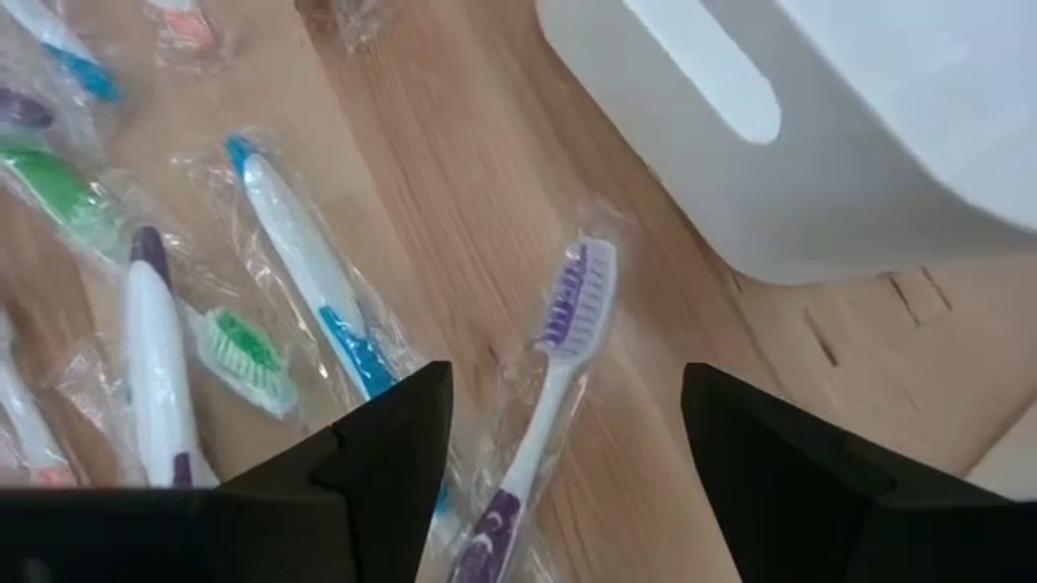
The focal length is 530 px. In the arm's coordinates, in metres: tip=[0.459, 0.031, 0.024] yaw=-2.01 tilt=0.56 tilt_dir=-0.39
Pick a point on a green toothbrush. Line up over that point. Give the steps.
Green toothbrush: at (238, 355)
Going straight down, the gripper lands at: (561, 387)
Error right in the image ~ -0.083 m
Error up in the image ~ 0.006 m
Image right, in the arm's axes = (cos(yaw), sin(yaw)) = (cos(-2.01), sin(-2.01)) = (-0.425, -0.905)
Image up, in the arm's axes = (-sin(yaw), cos(yaw)) = (0.905, -0.425)
Move = error right * image right + error up * image up = -0.083 * (-0.425, -0.905) + 0.006 * (0.905, -0.425) = (0.041, 0.073) m
New position = tip + move = (0.459, 0.031) + (0.041, 0.073) = (0.500, 0.104) m
Length of the move = sqrt(0.041**2 + 0.073**2) = 0.084 m
Lined up before moving (within 0.02 m)? 0.084 >= 0.02, so no
